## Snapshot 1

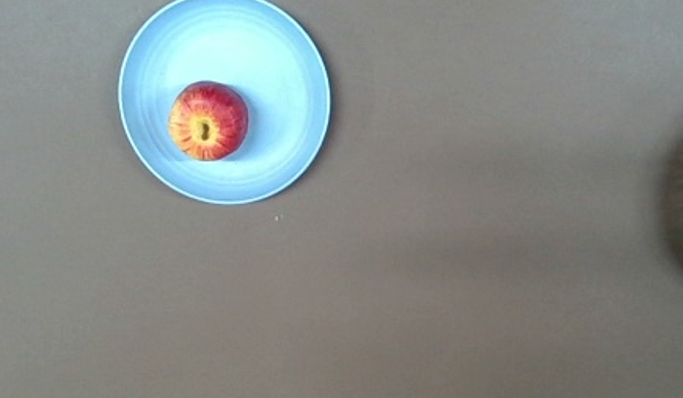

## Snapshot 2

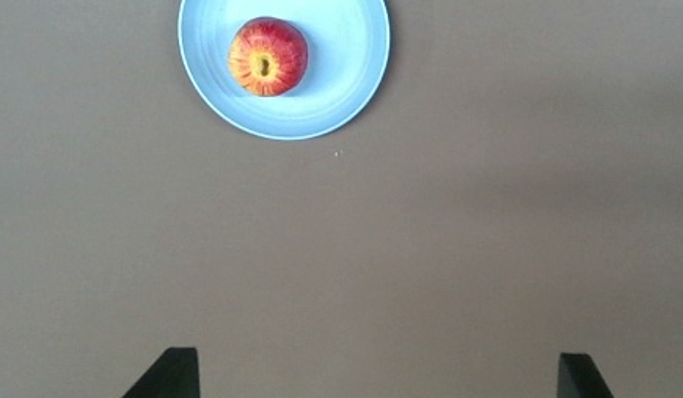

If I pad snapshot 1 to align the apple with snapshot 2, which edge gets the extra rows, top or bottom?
Bottom.
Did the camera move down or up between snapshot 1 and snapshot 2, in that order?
Down.
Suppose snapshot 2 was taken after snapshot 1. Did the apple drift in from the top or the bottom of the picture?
The bottom.
